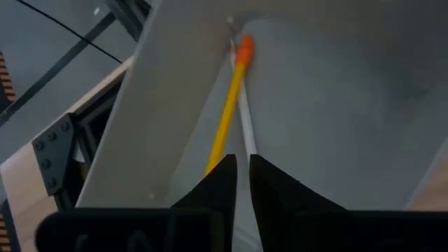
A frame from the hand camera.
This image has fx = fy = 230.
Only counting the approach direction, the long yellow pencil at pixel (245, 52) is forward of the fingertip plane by 8.0 centimeters.
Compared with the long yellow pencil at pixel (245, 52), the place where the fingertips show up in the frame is lower.
